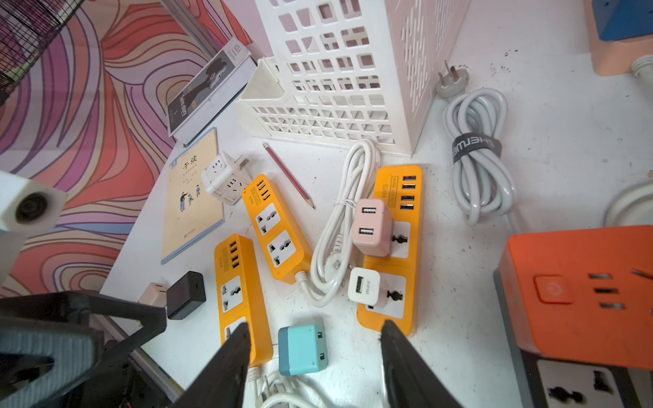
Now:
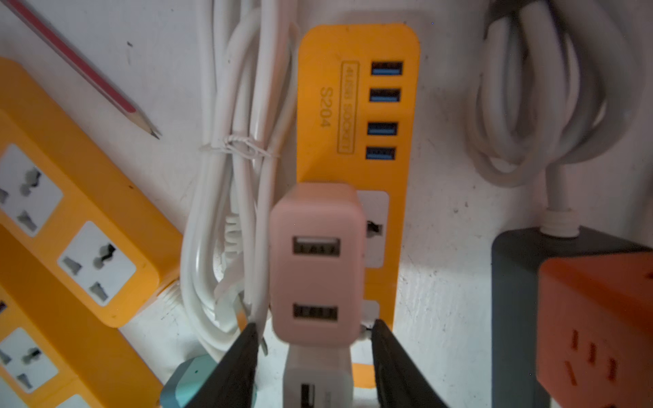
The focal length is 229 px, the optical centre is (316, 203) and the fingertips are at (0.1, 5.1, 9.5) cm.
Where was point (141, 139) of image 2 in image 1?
[307, 210]
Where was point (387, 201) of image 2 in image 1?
[409, 227]
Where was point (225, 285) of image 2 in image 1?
[333, 254]
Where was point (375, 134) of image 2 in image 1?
[404, 200]
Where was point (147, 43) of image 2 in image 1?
[321, 177]
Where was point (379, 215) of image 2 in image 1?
[406, 233]
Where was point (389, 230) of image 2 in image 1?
[411, 240]
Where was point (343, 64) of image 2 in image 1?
[392, 177]
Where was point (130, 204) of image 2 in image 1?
[298, 230]
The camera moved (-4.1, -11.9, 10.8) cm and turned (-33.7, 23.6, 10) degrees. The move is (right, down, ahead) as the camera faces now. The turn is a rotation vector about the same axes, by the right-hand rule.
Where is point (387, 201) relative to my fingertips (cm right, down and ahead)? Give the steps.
Same point in image 1: (409, 227)
Lens distortion: small
With the camera's turn undone = (409, 227) rotated by (33.7, -23.6, -10) degrees = (303, 75)
Disparity in y = 75 − 201 = -126 px
Pixels from centre = 75 − 203 = -128 px
Depth = (focal length × move down − pixels from centre × move ahead) / disparity = (229 × (-11.9) − (-128) × 10.8) / (-126) = (-2725.1 − (-1382.4)) / (-126) = -1342.7 / (-126) = 10.7 cm
Right of the camera = (x − centre x) × depth / focal length = (387 − 316) × 10.7 / 229 = 3.3 cm
Down from the camera = (y − centre y) × depth / focal length = (201 − 203) × 10.7 / 229 = -0.1 cm
Offset = (right, down, depth) − fingertips = (3.3, -0.1, 10.7) − (0.1, 5.1, 9.5) = (3.2, -5.2, 1.2) cm
Between the fingers? no
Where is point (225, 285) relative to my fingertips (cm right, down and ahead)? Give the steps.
Same point in image 1: (333, 254)
Lens distortion: small
With the camera's turn undone = (333, 254) rotated by (33.7, -23.6, -10) degrees = (228, 117)
Disparity in y = 117 − 285 = -168 px
Pixels from centre = 117 − 203 = -86 px
Depth = (focal length × move down − pixels from centre × move ahead) / disparity = (229 × (-11.9) − (-86) × 10.8) / (-168) = (-2725.1 − (-928.8)) / (-168) = -1796.3 / (-168) = 10.7 cm
Right of the camera ≈ -4.2 cm
Down from the camera ≈ 3.5 cm
Offset = (right, down, depth) − fingertips = (-4.2, 3.5, 10.7) − (0.1, 5.1, 9.5) = (-4.3, -1.6, 1.2) cm
Between the fingers? no
